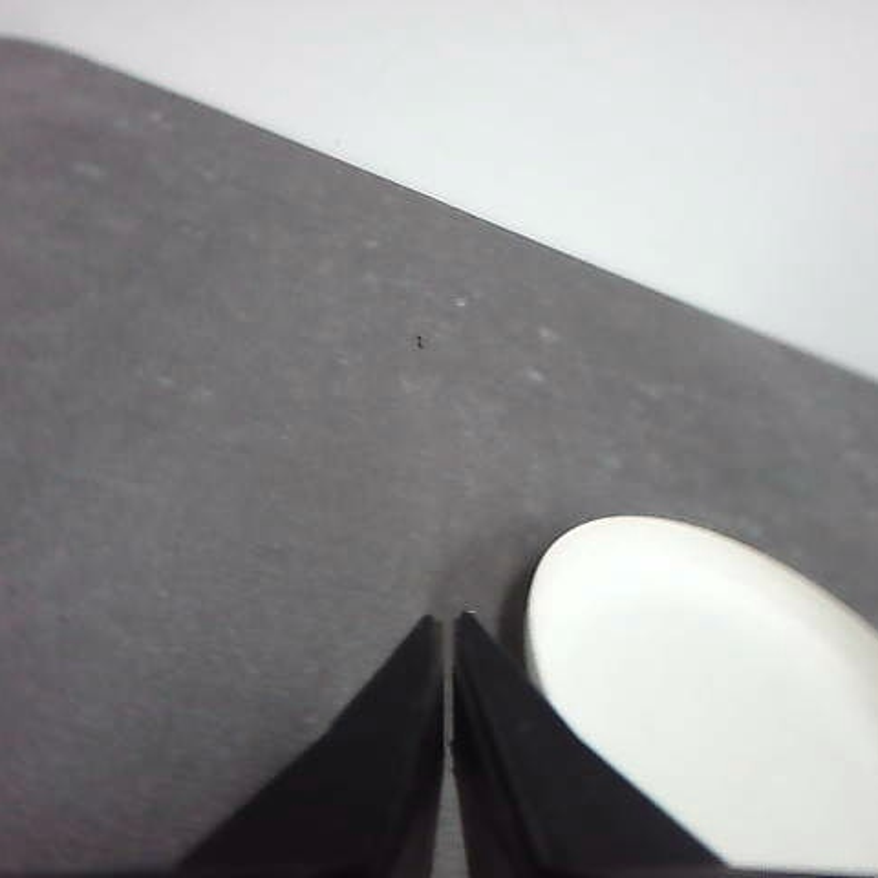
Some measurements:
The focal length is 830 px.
- distance from fingertips to the white plate at column 717, row 677: 24.9cm
